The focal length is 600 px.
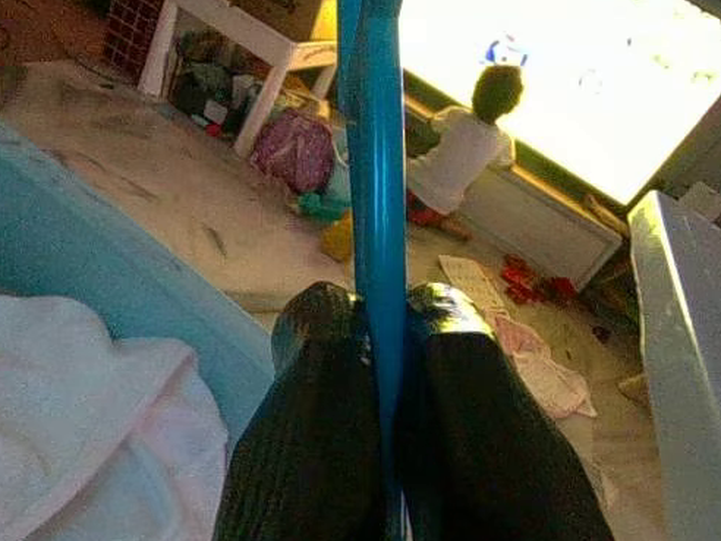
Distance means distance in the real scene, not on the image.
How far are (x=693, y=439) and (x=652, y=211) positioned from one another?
0.475m

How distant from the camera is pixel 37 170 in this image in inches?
13.10

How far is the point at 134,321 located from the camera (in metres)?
0.354

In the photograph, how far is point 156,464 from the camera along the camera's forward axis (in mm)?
267

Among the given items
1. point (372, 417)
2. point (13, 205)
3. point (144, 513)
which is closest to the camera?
point (372, 417)

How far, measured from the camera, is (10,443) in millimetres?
240

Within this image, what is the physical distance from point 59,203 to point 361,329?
0.313 metres

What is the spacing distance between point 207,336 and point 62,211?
111mm

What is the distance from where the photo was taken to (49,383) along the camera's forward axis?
26.0cm

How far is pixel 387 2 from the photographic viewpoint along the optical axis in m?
0.081

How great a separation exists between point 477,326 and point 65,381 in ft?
0.803

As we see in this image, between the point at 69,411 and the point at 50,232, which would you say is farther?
the point at 50,232

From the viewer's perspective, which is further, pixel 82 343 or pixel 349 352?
pixel 82 343

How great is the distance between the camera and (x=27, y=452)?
241 mm

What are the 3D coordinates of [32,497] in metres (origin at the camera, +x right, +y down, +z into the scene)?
(-0.132, 0.092, 0.230)

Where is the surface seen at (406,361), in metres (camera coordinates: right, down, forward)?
(0.006, 0.012, 0.077)

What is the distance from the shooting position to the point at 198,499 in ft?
0.928

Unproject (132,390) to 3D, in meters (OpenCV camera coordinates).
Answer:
(-0.111, 0.059, 0.281)

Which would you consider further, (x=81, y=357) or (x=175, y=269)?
(x=175, y=269)

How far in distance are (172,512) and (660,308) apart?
1.394 ft

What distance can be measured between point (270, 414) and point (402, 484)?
1.9 centimetres

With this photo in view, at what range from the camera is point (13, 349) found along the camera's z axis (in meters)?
0.260

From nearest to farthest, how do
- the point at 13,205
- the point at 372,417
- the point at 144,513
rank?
the point at 372,417 < the point at 144,513 < the point at 13,205
